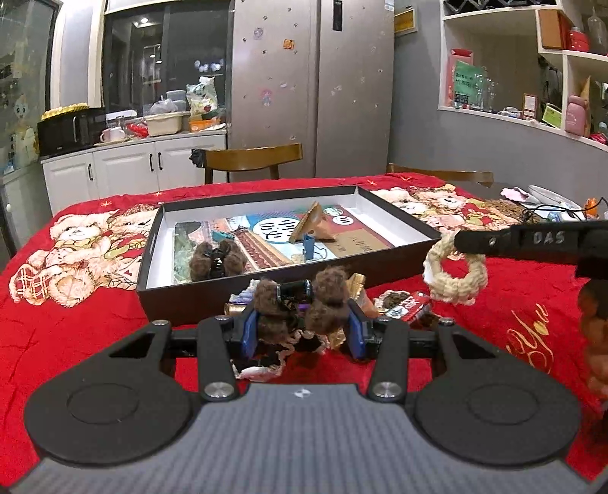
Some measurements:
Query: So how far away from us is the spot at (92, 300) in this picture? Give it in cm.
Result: Roughly 22.8 cm.
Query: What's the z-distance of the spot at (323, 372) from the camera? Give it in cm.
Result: Looks like 18.1 cm.
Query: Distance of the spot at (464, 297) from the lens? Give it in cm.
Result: About 19.1 cm.
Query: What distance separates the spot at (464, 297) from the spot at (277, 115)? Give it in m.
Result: 1.336 m or so.
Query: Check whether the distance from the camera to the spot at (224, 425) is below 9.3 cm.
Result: yes
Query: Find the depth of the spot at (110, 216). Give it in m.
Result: About 0.419 m from the camera.
